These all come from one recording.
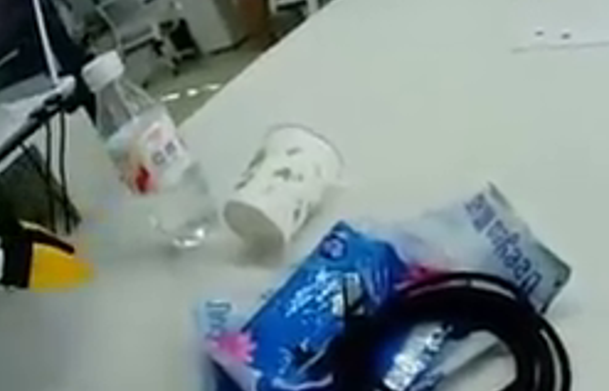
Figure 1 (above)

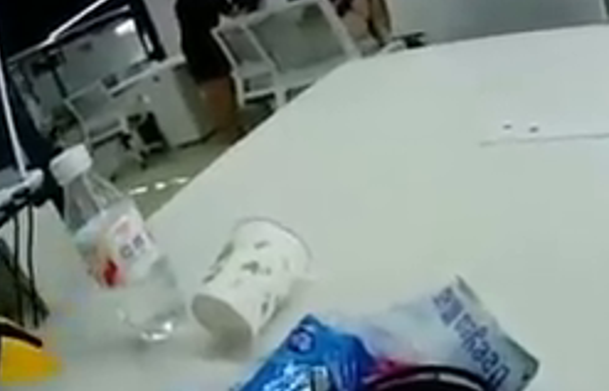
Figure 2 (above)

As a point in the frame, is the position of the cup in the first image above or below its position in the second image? Above.
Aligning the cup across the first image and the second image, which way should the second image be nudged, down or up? Up.
